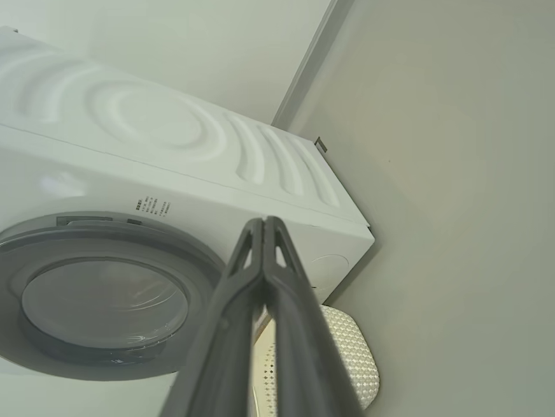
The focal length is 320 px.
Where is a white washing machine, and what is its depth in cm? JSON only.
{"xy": [68, 185], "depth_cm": 41.9}
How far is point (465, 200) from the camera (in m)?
0.504
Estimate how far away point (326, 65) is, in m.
1.074
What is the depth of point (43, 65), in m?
0.536
